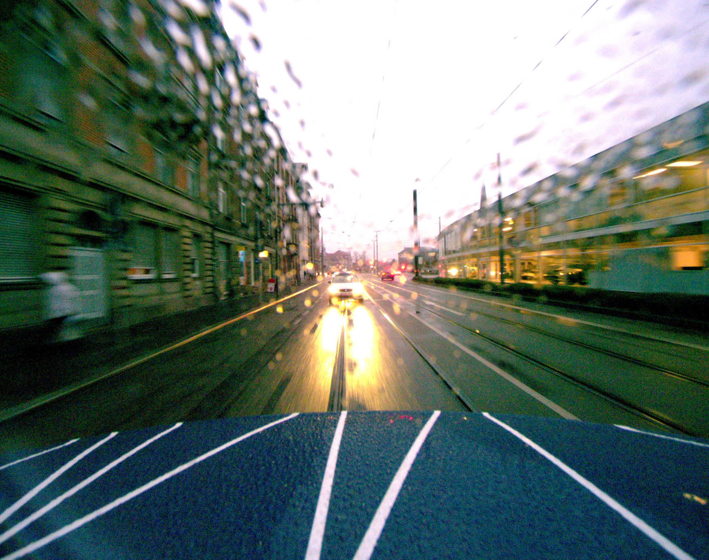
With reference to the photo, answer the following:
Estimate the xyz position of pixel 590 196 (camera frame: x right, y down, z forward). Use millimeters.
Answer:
(12598, -4500, 15147)

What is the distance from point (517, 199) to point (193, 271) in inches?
881

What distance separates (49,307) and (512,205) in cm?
2551

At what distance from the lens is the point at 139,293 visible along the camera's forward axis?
29.4 ft

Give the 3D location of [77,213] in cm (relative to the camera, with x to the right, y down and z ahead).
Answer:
(-722, -173, 683)

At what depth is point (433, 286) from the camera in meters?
26.2

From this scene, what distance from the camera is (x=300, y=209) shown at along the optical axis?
13404 mm

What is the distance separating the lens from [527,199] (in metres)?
20.1

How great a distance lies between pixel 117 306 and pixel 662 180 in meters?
25.4

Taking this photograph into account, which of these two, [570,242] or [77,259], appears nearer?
[77,259]

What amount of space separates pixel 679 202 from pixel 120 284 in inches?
789

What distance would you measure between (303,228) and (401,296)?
2744cm

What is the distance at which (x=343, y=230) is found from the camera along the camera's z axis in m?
57.6

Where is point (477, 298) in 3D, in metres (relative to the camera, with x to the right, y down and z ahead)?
(6.46, 0.98, 14.91)

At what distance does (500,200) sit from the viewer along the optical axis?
73.9 ft

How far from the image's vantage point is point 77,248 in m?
7.74

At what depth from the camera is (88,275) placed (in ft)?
24.3

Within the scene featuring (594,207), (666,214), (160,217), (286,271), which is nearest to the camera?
(160,217)

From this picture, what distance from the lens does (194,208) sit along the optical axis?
12265mm

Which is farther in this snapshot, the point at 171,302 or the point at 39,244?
the point at 171,302

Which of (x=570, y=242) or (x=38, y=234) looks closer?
(x=38, y=234)

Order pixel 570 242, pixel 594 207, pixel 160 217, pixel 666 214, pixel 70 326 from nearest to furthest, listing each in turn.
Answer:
pixel 70 326 < pixel 160 217 < pixel 666 214 < pixel 594 207 < pixel 570 242

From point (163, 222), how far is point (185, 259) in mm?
1859
